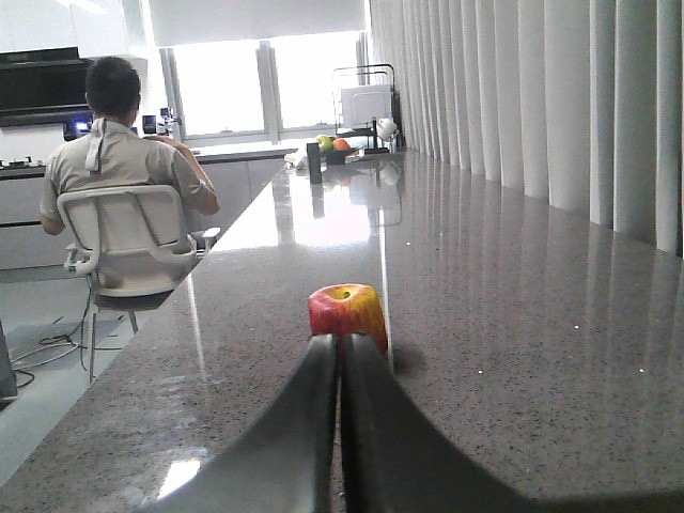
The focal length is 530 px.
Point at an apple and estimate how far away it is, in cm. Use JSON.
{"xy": [345, 309], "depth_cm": 42.6}
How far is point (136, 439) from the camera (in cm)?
37.8
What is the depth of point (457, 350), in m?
0.474
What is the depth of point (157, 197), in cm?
200.1
